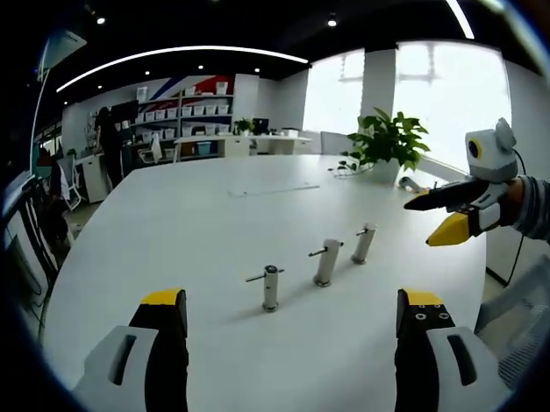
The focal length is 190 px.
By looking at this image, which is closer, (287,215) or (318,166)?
(287,215)

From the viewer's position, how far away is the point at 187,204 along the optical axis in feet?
1.405

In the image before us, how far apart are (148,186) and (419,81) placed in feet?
10.284

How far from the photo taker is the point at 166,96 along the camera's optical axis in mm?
4027

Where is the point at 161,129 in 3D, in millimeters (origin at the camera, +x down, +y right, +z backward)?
(-2145, -3187, -4177)

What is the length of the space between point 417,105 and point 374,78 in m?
0.908

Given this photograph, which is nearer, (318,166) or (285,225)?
(285,225)

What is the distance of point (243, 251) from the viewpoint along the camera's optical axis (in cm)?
28.6

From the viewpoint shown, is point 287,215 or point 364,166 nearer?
point 287,215

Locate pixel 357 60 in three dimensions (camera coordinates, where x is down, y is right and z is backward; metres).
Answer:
(-2.871, 1.545, -2.538)

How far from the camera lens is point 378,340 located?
13.9 cm

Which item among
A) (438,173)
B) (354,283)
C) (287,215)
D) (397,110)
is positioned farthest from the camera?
(397,110)

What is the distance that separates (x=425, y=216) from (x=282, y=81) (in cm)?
619.3

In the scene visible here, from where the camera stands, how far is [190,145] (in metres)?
4.508

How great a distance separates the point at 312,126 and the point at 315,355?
4626mm

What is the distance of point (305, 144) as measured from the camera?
3.311 m

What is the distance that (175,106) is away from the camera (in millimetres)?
4155

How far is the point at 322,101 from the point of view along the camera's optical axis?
371.3 centimetres

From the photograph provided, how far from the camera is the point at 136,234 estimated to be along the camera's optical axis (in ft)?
0.958

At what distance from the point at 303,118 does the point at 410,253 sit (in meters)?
4.817

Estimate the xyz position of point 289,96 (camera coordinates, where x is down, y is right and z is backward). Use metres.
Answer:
(-3.252, 0.371, -4.840)

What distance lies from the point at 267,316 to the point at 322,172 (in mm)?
742

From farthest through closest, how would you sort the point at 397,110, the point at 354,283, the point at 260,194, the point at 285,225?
the point at 397,110 → the point at 260,194 → the point at 285,225 → the point at 354,283
